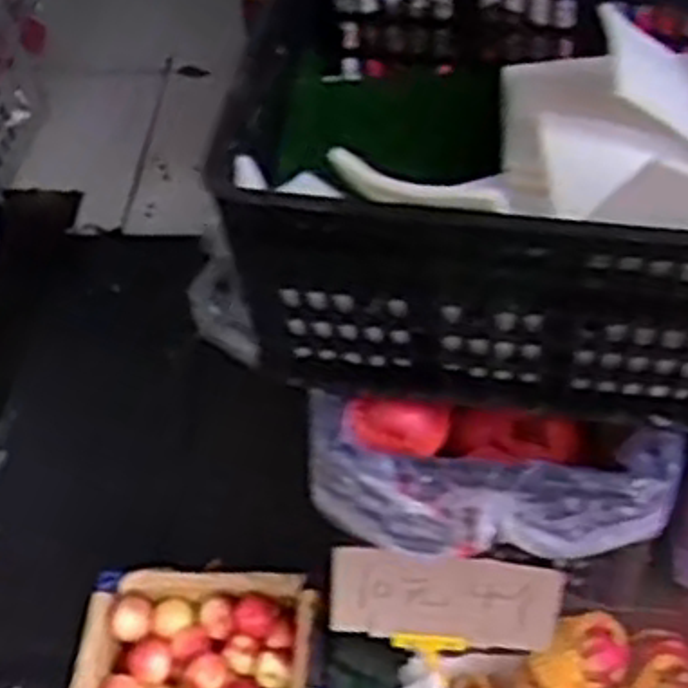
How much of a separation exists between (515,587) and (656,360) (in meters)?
0.37

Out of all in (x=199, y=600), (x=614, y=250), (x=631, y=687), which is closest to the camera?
(x=614, y=250)

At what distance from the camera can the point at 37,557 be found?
189.0 centimetres

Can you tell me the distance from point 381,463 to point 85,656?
1.908 feet

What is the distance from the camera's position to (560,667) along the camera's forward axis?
132.6 cm

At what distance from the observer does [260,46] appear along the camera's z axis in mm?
1101

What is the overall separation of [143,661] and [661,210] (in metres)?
0.94

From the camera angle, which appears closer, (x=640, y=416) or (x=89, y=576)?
(x=640, y=416)

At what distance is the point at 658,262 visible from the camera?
0.92 metres

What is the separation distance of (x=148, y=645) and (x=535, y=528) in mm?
594

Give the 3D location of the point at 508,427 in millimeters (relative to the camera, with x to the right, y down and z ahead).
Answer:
(178, 90, 1209)

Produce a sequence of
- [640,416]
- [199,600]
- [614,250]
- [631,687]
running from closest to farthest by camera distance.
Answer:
1. [614,250]
2. [640,416]
3. [631,687]
4. [199,600]

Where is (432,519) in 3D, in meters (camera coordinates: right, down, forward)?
(0.089, 0.174, 1.124)

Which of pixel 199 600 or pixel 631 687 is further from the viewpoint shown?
pixel 199 600

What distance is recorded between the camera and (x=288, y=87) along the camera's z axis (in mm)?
1124

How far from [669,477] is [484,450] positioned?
23.6 centimetres

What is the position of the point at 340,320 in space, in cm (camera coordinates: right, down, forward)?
(-0.3, -2.2, 105.4)

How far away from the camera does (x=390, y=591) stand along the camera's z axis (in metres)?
1.29

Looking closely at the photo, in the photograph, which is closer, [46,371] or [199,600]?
[199,600]

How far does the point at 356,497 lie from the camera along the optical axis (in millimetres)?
1120

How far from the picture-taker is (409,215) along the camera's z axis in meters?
0.91

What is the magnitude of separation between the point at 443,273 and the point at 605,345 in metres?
0.17

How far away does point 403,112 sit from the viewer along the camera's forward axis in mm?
1195
